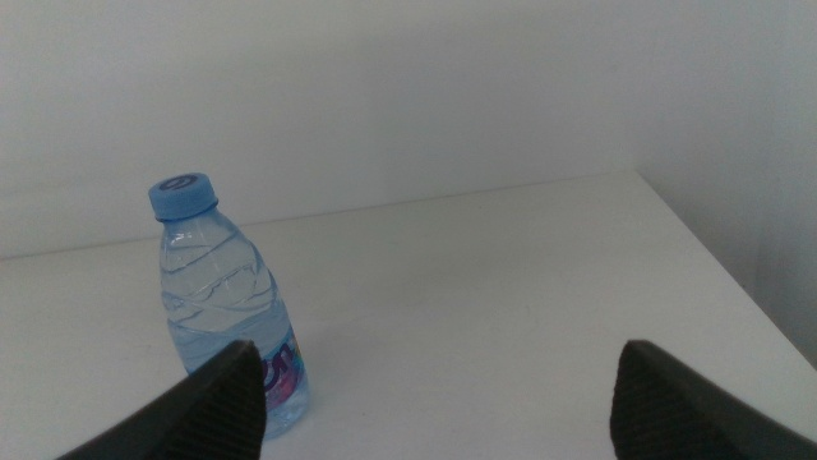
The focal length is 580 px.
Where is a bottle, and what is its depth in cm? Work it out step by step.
Pixel: (222, 300)
Endpoints: (168, 329), (276, 285)
Size in the image = sqrt((276 - 168)**2 + (329 - 285)**2) = 117 px
Actual size ~ 6.3 cm
Depth = focal length * actual size / size in the image = 580 * 6.3 / 117 = 31.2 cm
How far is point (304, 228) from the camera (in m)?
0.63
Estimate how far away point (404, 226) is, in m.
0.60
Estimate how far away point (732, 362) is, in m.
0.35
